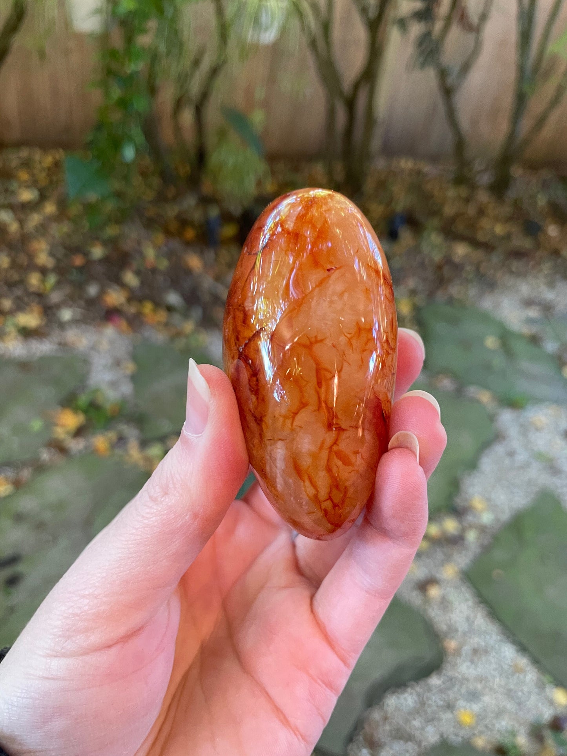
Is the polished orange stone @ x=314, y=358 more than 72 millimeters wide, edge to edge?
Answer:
Nope
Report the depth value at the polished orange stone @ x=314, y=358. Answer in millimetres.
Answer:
175
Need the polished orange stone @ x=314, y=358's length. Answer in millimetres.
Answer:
81
